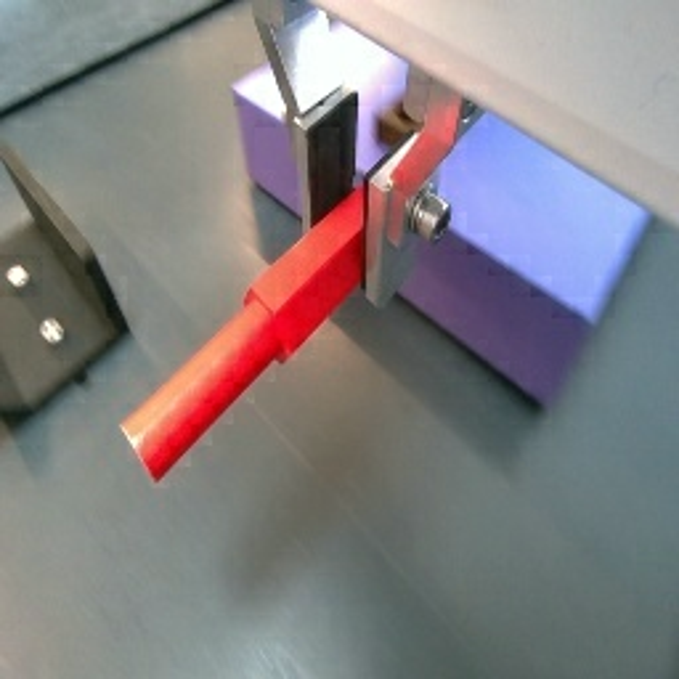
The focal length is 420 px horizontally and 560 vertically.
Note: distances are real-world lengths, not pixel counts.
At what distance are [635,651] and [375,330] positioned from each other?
0.497 ft

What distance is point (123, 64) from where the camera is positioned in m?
0.415

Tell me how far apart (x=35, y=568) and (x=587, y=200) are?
283 millimetres

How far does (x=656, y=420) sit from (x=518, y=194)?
4.22 inches

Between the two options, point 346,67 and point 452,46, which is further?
point 346,67

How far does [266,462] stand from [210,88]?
29.9 cm

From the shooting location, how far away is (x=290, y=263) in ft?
0.450

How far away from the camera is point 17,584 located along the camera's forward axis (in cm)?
17.4

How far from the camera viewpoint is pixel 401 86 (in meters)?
0.263

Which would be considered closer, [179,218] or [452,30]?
[452,30]

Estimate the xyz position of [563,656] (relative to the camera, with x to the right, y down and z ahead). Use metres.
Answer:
(0.087, 0.090, 0.155)

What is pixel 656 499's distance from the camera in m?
0.182

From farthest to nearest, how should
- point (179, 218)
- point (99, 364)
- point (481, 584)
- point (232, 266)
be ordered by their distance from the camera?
point (179, 218), point (232, 266), point (99, 364), point (481, 584)

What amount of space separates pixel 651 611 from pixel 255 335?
0.565ft

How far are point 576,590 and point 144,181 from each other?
33.0cm

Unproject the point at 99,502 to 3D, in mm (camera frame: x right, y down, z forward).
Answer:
(-108, 57, 191)

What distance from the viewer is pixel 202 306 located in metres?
0.249

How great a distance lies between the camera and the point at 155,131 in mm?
350

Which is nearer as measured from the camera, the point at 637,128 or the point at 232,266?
the point at 637,128

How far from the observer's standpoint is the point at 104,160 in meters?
0.332

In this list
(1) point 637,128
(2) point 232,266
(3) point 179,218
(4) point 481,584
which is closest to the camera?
(1) point 637,128

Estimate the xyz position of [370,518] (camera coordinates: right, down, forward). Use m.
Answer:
(0.017, 0.060, 0.183)

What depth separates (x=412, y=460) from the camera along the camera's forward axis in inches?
7.71
